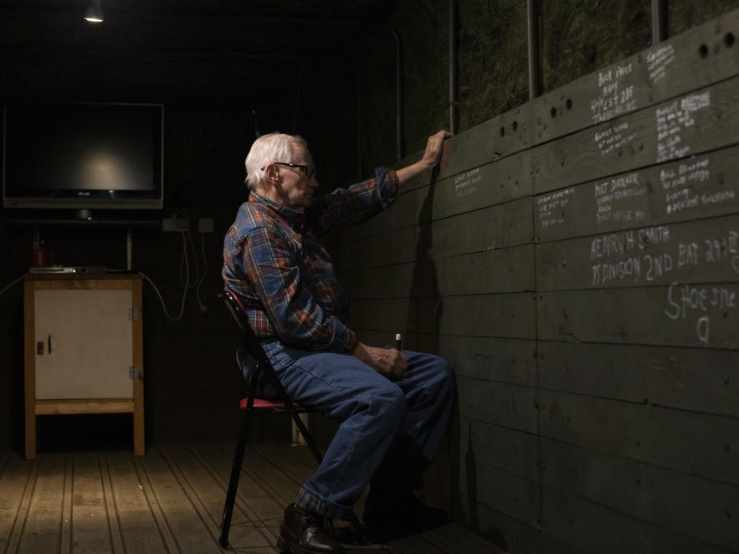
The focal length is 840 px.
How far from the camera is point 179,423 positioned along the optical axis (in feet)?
17.0

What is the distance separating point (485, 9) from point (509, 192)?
27.8 inches

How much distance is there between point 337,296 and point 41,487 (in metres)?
1.81

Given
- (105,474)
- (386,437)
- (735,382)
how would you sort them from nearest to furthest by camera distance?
(735,382) → (386,437) → (105,474)

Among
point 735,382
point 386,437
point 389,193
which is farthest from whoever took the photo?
point 389,193

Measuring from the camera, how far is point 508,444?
100 inches

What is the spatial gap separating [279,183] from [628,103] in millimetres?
1323

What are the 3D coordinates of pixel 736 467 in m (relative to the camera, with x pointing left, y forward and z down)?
(-0.70, 1.62, 0.36)

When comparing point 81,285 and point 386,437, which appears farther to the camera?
point 81,285

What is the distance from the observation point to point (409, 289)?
10.8 ft

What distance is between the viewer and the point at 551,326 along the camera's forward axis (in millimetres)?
2284

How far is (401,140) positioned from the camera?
3637mm

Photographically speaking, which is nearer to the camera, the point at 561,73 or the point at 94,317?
the point at 561,73

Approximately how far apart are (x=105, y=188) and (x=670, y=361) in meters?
3.93

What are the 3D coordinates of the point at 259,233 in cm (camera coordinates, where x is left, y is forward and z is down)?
(35, 264, -14)

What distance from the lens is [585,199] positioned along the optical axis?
83.1 inches

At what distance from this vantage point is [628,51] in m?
2.04

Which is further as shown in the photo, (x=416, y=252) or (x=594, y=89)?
(x=416, y=252)

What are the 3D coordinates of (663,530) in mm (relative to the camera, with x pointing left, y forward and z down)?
(-639, 1839, 553)

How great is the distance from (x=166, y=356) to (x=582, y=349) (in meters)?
3.57

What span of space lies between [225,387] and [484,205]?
3.02m

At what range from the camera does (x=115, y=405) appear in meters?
4.55

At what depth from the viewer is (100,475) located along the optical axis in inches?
157
